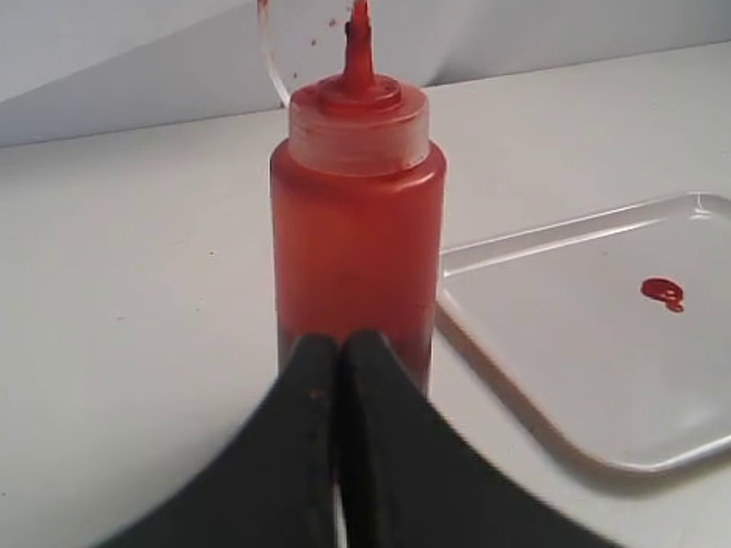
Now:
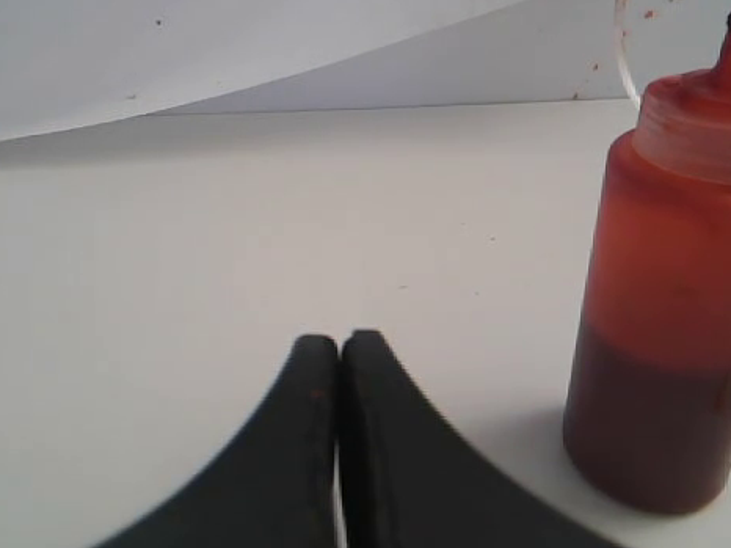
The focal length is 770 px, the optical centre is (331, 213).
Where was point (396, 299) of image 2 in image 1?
[116, 331]
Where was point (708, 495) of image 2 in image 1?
hidden
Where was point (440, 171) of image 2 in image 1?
[154, 193]
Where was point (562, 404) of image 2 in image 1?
hidden
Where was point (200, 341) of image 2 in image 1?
out of view
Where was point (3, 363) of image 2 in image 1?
out of view
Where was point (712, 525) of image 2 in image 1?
hidden
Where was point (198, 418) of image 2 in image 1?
out of view
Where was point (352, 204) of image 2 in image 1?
[63, 241]
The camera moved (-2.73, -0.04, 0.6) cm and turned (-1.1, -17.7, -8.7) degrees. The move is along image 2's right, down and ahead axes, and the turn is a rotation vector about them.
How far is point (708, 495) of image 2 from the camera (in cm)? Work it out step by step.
In image 1: hidden, so can't triangulate
Depth by eye ≈ 29.6 cm
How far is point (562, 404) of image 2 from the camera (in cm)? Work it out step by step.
In image 1: hidden, so can't triangulate
Depth by eye ≈ 35.7 cm
